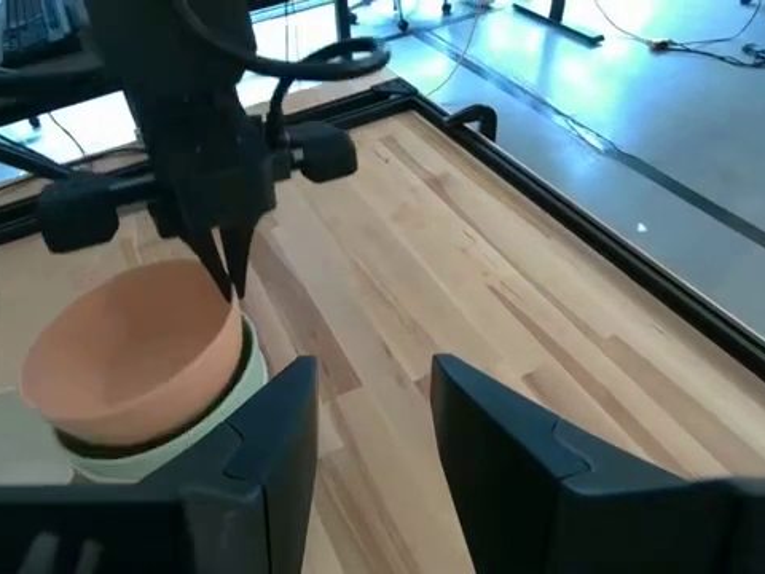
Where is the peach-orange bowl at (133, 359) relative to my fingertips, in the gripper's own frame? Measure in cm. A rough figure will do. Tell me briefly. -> Go 16 cm left, 14 cm down and 26 cm forward.
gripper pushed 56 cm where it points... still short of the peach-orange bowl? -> No.
